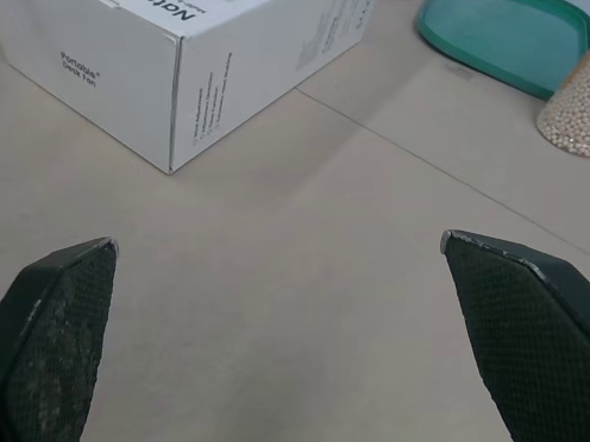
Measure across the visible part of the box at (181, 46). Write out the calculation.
Actual span ≈ 26.3 cm
Edges: (4, 46), (349, 46)
Span in the image = 349 - 4 = 345 px
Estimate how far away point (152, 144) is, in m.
0.272
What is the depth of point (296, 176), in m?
0.300
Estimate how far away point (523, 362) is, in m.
0.072
